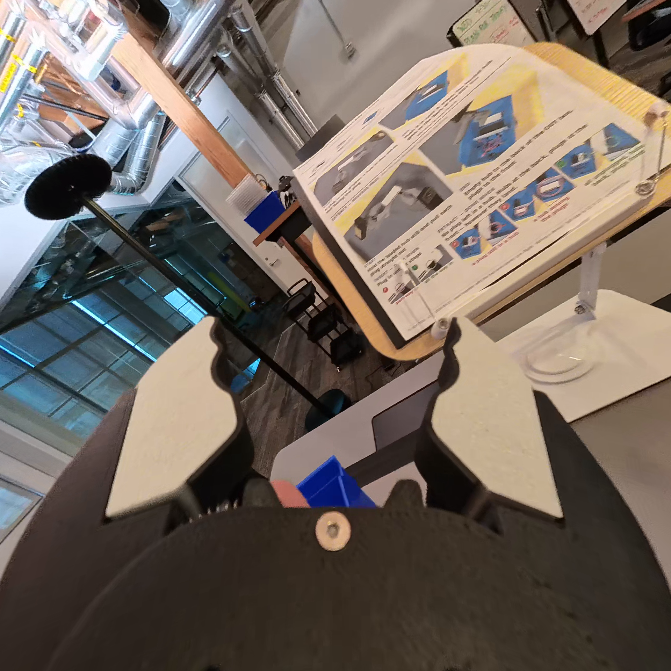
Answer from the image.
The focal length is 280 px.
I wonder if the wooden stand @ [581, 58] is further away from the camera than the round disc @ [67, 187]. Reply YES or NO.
NO

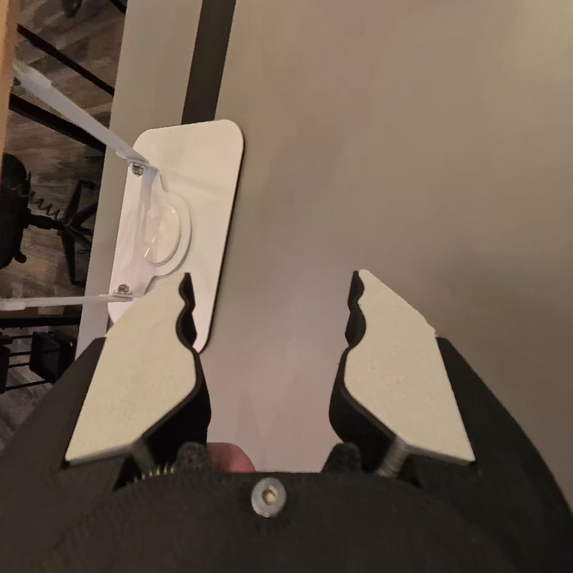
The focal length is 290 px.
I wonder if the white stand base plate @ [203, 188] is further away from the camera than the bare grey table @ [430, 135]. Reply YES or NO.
YES

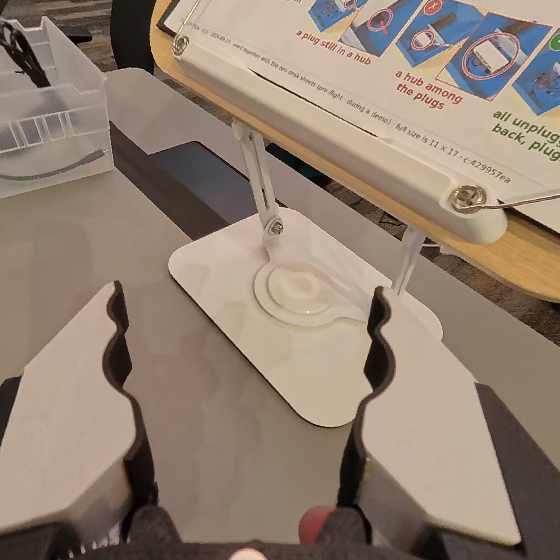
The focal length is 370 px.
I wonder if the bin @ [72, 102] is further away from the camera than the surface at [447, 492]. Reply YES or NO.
YES

